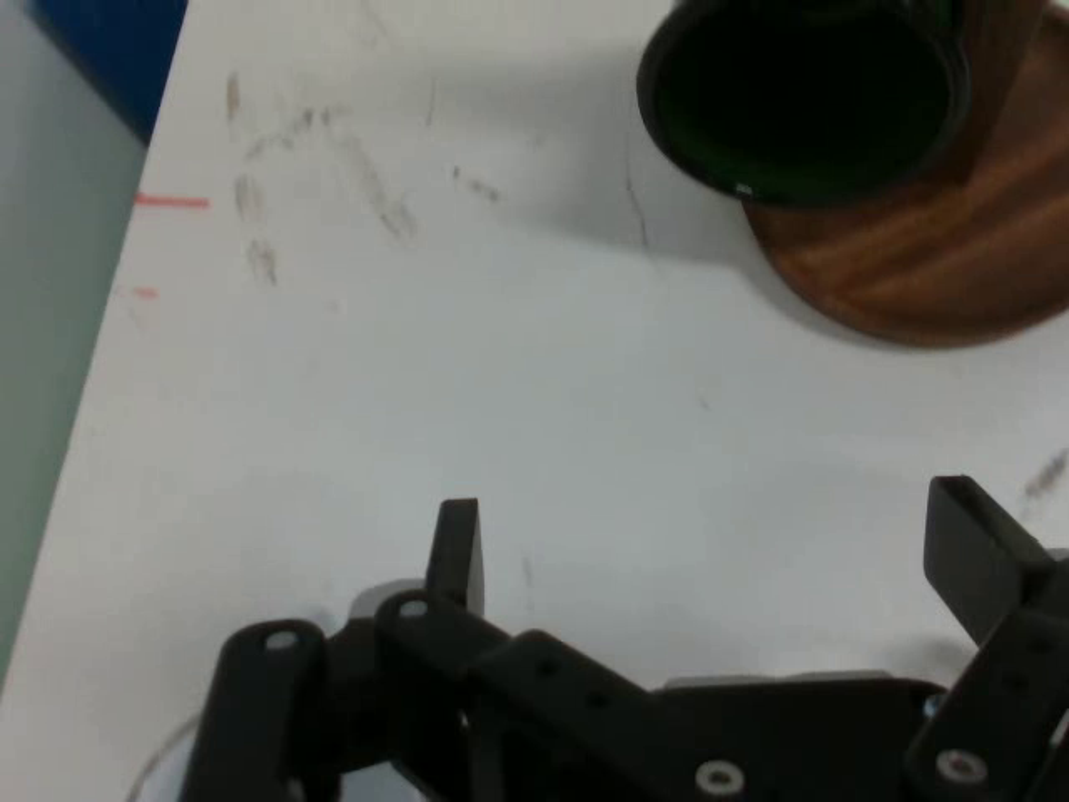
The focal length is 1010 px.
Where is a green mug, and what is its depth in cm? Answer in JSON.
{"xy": [780, 101], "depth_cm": 34.6}
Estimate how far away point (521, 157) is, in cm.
40.5
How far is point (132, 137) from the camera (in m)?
0.695
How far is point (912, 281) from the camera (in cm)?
35.4
